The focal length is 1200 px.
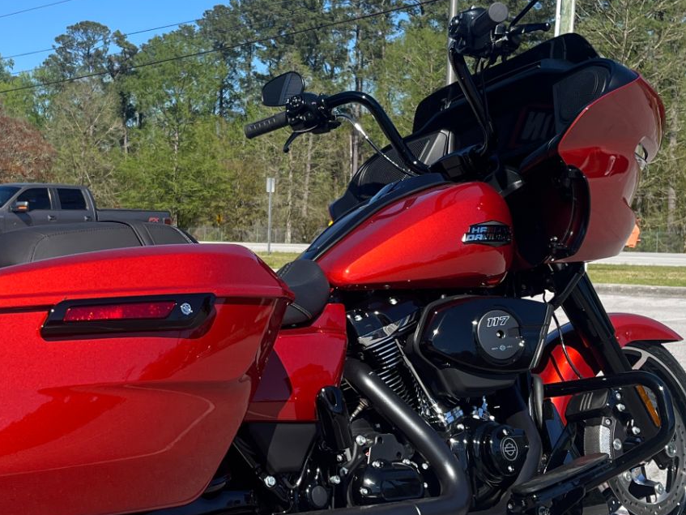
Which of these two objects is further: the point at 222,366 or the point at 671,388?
the point at 671,388

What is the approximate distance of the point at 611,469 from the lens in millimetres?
3644

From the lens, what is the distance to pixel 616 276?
25555 mm

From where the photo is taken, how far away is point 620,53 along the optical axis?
51.4 m

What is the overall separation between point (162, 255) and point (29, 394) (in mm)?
421

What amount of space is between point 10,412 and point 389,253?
1299mm

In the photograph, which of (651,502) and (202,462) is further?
(651,502)

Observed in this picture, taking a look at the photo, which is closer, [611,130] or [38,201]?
[611,130]

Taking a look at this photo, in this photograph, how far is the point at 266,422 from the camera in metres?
2.97

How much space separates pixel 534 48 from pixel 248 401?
69.2 inches

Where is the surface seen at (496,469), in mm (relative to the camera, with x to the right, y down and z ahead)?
(418, 581, 3325)

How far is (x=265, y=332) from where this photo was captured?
8.66 feet

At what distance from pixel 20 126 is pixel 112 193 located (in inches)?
580

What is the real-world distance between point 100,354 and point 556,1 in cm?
2162

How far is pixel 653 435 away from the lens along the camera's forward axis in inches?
151

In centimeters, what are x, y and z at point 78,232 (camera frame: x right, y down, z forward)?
(-60, -6, 269)

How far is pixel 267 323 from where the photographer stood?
8.66ft

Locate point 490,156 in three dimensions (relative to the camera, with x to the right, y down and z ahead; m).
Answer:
(0.45, -0.31, 3.73)

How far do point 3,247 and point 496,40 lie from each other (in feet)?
6.07

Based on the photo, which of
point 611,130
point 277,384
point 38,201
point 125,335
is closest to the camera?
point 125,335

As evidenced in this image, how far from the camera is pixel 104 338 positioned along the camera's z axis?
2.35m

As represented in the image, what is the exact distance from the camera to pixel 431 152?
146 inches

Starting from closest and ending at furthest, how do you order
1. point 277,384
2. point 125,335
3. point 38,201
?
point 125,335, point 277,384, point 38,201
